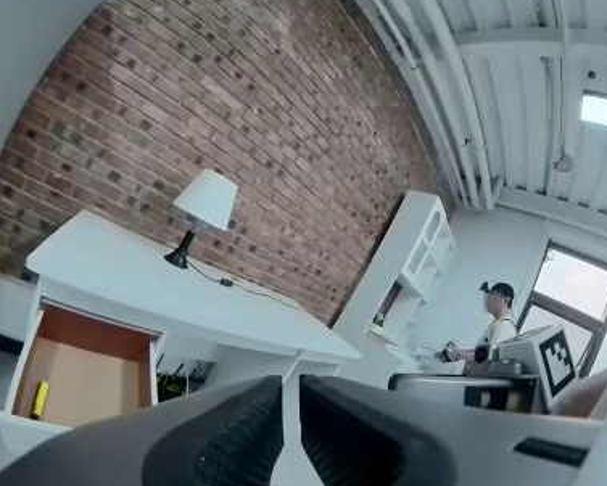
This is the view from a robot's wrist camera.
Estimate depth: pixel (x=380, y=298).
1742 mm.

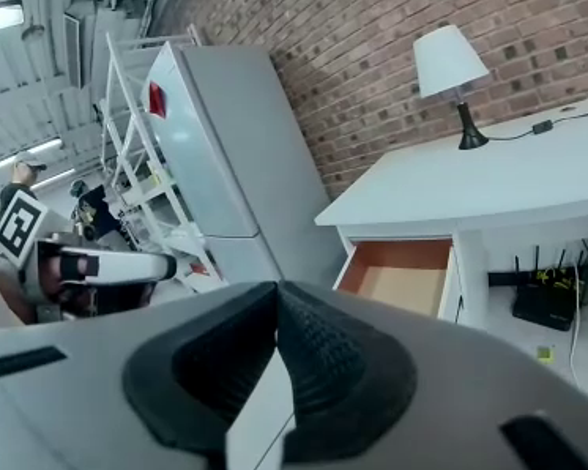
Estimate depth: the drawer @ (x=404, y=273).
688 mm.

